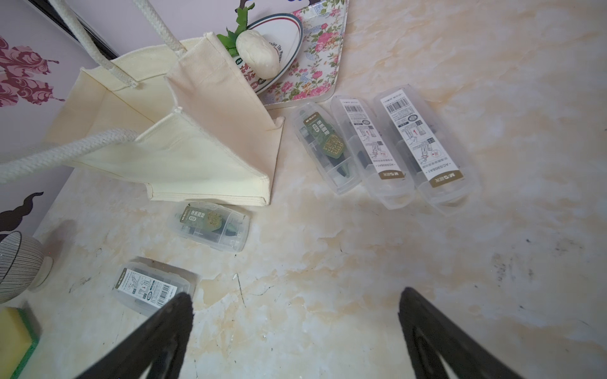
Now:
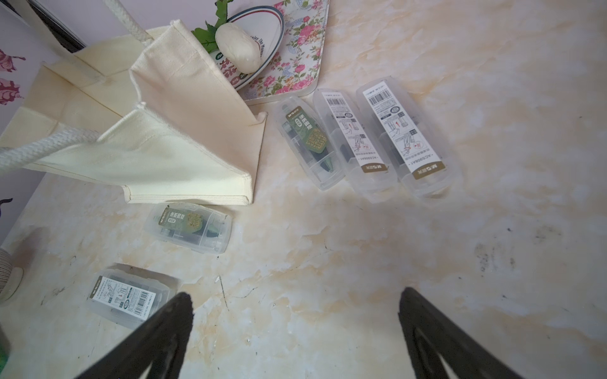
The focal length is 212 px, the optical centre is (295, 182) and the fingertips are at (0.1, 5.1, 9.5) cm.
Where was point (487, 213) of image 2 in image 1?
[505, 223]
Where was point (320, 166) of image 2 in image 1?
[337, 171]
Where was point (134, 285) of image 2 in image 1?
[156, 278]
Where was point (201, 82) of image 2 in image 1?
[226, 88]
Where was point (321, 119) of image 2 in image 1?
[338, 125]
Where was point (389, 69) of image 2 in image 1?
[407, 77]
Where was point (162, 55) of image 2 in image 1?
[194, 64]
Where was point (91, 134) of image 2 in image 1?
[131, 133]
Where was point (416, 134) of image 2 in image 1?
[434, 143]
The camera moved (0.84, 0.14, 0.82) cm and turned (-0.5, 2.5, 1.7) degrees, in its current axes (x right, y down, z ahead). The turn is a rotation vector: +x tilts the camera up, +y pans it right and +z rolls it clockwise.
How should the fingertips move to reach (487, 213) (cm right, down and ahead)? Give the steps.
Same point in image 1: (505, 223)
Lens distortion: small
Corrected for the turn = (505, 223) rotated by (0.5, -2.5, -1.7) degrees = (488, 214)
Parallax in x = 488 − 487 = 1 px, too small to triangulate
Depth by eye ≈ 16.7 cm
Right of the camera = (x − centre x) × depth ÷ focal length = (487 − 295) × 16.7 ÷ 212 = 15.1 cm
Down from the camera = (y − centre y) × depth ÷ focal length = (213 − 182) × 16.7 ÷ 212 = 2.4 cm
Offset = (right, down, depth) − fingertips = (15.1, 2.4, 16.7) − (0.1, 5.1, 9.5) = (15.0, -2.7, 7.2) cm
Is that point where the fingertips would close? no
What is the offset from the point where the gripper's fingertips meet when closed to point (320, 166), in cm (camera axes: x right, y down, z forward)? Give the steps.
Same point in image 1: (337, 171)
Lens distortion: small
Corrected for the turn = (337, 171) rotated by (0.5, -2.5, -1.7) degrees = (327, 168)
Parallax in x = 327 − 320 = 7 px, too small to triangulate
Depth by eye ≈ 22.3 cm
Right of the camera = (x − centre x) × depth ÷ focal length = (320 − 295) × 22.3 ÷ 212 = 2.6 cm
Down from the camera = (y − centre y) × depth ÷ focal length = (166 − 182) × 22.3 ÷ 212 = -1.7 cm
Offset = (right, down, depth) − fingertips = (2.6, -1.7, 22.3) − (0.1, 5.1, 9.5) = (2.5, -6.8, 12.8) cm
Is that point where the fingertips would close? no
